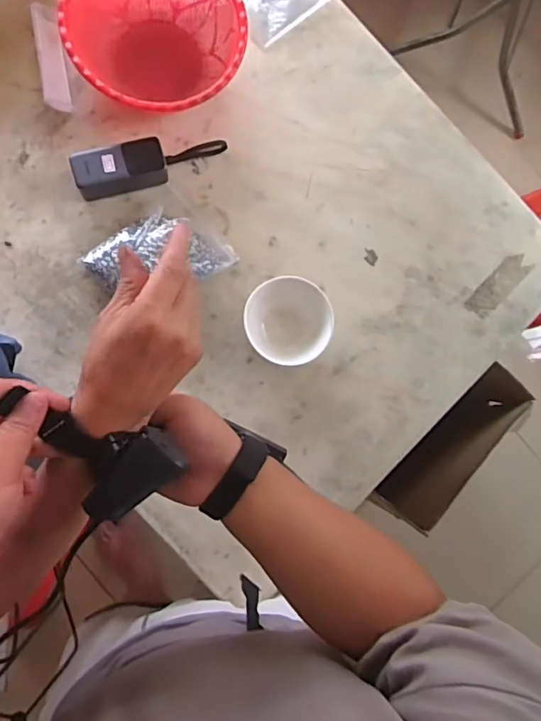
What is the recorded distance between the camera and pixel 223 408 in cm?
77.4

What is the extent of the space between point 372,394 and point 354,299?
0.505 ft

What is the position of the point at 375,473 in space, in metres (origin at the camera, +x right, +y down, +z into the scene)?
(0.160, 0.172, 0.792)

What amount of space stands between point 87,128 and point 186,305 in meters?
0.58

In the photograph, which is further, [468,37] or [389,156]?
[468,37]

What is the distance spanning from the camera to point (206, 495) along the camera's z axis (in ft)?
1.39

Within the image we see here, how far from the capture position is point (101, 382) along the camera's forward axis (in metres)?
0.36

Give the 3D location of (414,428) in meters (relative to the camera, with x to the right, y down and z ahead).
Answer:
(0.223, 0.106, 0.808)

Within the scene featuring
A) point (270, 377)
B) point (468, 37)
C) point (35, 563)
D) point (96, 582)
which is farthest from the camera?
point (468, 37)

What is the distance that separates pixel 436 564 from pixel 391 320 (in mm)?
1255

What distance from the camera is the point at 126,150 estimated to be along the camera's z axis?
752mm

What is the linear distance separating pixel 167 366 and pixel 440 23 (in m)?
1.71

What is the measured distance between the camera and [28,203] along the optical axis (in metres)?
0.78

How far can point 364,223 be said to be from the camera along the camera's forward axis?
853 millimetres

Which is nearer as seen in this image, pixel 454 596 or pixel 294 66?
pixel 294 66

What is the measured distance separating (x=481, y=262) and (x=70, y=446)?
29.05 inches

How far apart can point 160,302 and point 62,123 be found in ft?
1.99

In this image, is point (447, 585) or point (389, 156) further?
point (447, 585)

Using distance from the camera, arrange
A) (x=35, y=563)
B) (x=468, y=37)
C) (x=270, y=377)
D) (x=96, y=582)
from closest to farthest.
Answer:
(x=35, y=563), (x=270, y=377), (x=96, y=582), (x=468, y=37)

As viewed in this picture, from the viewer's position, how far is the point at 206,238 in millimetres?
801

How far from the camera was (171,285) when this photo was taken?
1.165 ft

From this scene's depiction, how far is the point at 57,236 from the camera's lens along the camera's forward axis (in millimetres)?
777

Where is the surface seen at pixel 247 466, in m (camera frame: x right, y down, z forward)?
(-0.018, 0.085, 0.418)
